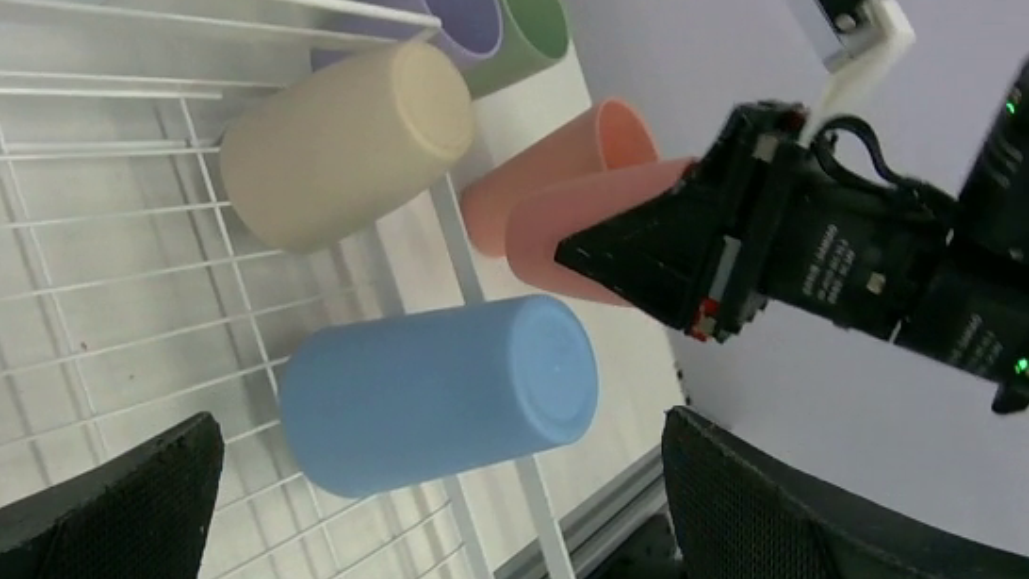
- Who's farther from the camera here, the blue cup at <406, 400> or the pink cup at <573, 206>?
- The pink cup is further.
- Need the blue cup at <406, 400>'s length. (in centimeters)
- I make the blue cup at <406, 400> about 14.4 cm.
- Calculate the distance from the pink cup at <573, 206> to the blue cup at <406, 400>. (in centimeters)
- My estimate is 15.5 cm.
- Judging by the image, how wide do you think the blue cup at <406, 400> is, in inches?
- Approximately 2.7 in.
